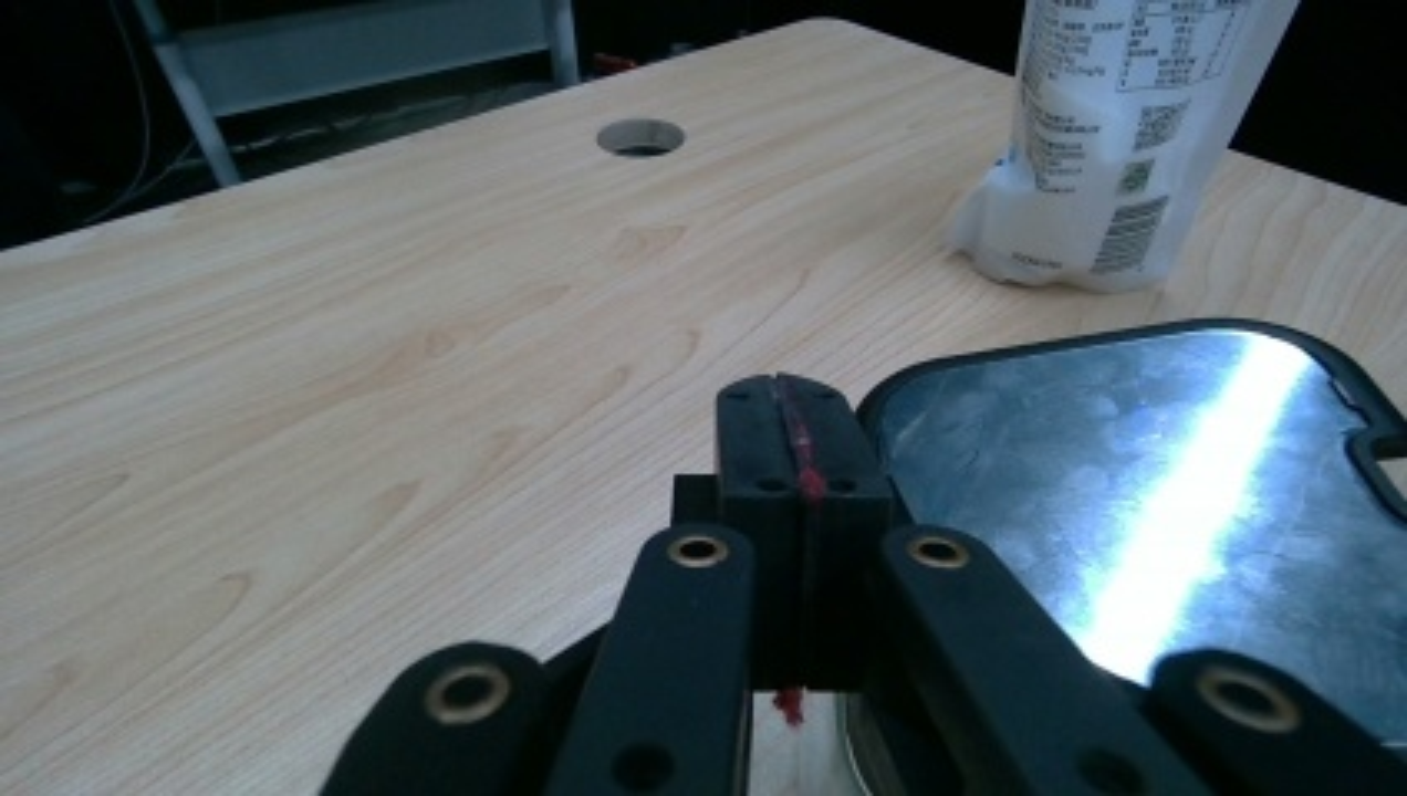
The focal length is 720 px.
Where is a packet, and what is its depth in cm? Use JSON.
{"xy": [1139, 71], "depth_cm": 23.7}
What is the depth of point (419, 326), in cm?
28.1
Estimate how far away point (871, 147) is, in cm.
40.0
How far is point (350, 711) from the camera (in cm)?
17.6
